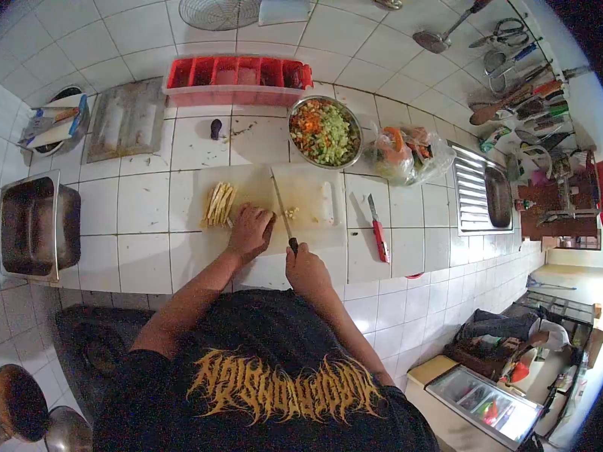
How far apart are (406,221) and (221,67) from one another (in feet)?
2.294

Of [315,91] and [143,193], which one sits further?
[315,91]

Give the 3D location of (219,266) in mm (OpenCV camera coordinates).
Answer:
(-170, 84, 455)

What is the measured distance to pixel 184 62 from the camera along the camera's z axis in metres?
0.426

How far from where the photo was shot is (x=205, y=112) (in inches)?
20.97

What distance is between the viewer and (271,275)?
586 millimetres

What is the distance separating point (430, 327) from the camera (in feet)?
6.355

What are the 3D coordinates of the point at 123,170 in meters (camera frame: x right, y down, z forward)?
(-0.462, -0.155, 0.462)

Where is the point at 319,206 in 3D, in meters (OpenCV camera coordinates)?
(0.048, -0.052, 0.607)

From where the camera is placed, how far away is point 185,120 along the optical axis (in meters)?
0.521

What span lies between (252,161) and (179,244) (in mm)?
277

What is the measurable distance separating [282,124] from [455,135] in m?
0.795

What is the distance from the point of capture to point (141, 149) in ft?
1.542

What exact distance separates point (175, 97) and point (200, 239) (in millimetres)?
397

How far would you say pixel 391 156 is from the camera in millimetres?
580

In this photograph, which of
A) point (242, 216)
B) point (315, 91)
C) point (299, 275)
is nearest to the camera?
point (299, 275)

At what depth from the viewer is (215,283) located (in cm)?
42.7

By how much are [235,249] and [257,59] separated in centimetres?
48.4

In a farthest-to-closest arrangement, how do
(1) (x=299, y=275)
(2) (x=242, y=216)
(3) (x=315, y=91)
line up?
1. (3) (x=315, y=91)
2. (2) (x=242, y=216)
3. (1) (x=299, y=275)

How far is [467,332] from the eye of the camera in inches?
85.81

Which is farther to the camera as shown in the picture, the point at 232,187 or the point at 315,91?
the point at 315,91

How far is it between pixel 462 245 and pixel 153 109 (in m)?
1.187

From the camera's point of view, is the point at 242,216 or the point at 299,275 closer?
the point at 299,275
